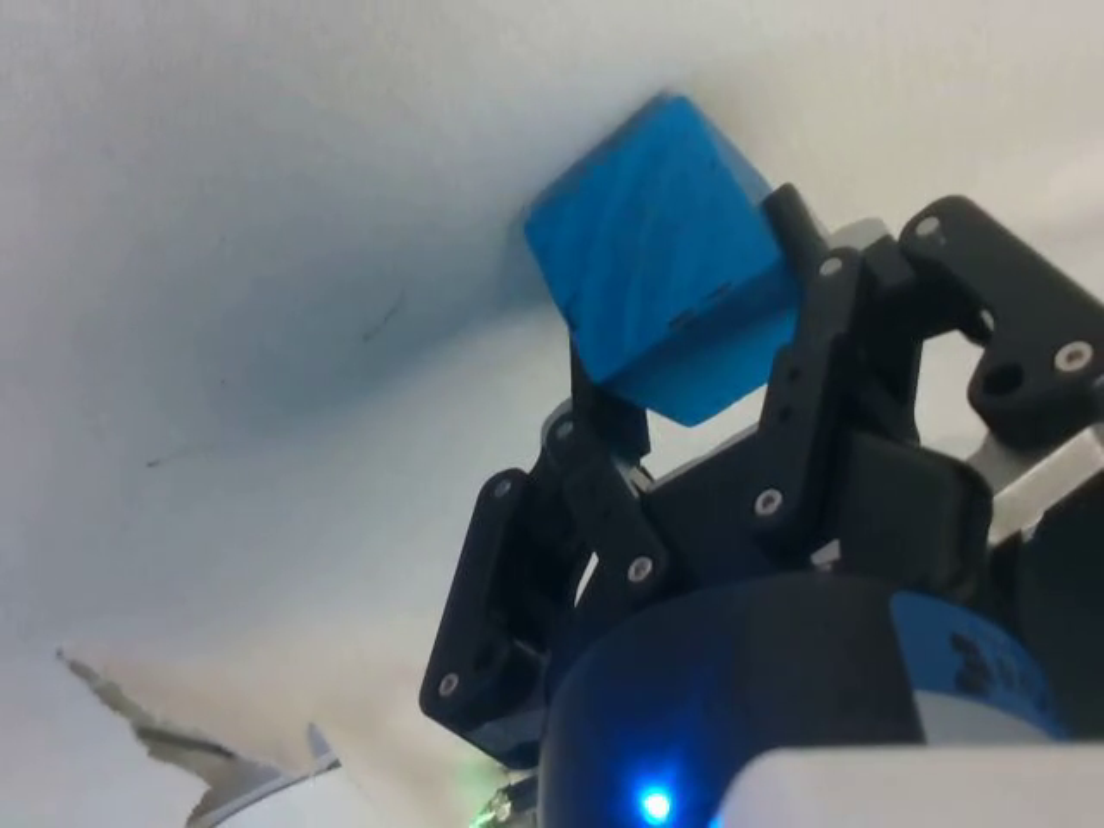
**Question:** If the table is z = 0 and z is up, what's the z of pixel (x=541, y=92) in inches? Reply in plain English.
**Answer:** It's 0.0 inches up.

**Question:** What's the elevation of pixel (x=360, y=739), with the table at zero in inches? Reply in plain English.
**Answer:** It's 1.0 inches up.

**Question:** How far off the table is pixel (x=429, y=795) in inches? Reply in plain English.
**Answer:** Its height is 1.8 inches.

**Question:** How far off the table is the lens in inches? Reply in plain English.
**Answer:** The camera is at 6.7 inches.

